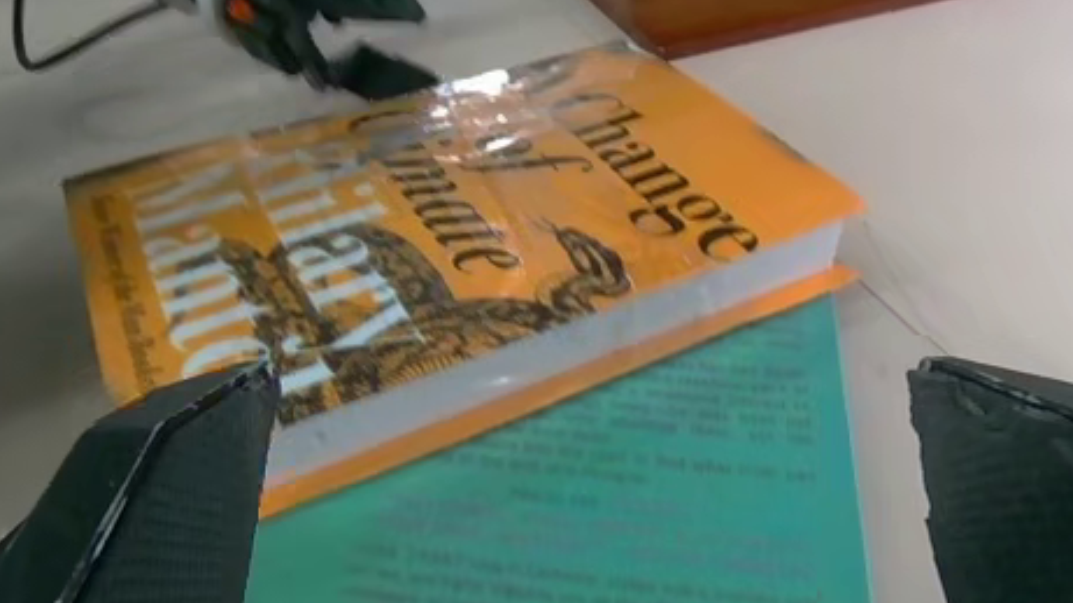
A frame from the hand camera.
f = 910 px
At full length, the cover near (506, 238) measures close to 22.5 centimeters.
